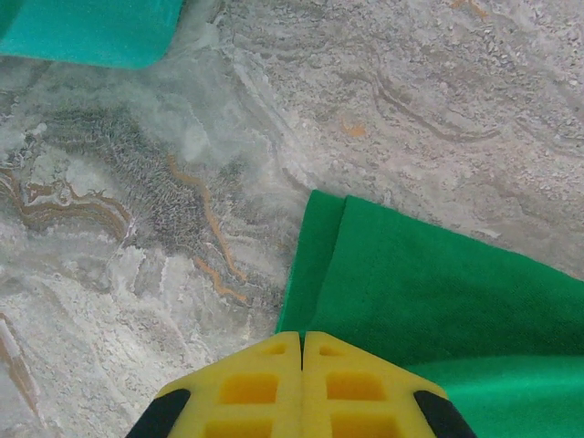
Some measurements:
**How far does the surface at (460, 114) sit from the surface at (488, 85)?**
15 millimeters.

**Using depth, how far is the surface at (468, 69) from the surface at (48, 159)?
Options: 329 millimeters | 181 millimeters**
181 millimeters

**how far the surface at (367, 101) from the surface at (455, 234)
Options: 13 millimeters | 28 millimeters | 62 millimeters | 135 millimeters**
62 millimeters

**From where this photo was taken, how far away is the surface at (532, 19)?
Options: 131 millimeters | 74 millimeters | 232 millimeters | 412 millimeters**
131 millimeters

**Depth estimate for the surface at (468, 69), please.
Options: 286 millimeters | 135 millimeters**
135 millimeters

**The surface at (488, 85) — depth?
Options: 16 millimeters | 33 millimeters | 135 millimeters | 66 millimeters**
135 millimeters

